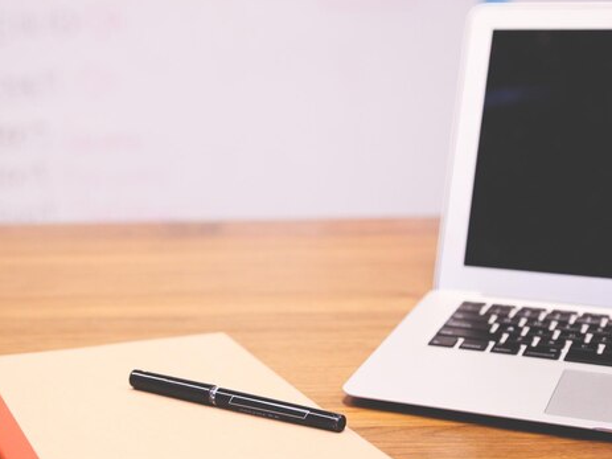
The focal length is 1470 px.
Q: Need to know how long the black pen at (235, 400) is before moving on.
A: 137 millimeters
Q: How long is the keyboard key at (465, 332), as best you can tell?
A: 37 millimeters
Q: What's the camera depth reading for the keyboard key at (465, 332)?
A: 1029 millimeters
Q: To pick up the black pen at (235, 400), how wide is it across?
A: 12 millimeters
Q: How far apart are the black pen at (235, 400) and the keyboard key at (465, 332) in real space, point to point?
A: 200 millimeters
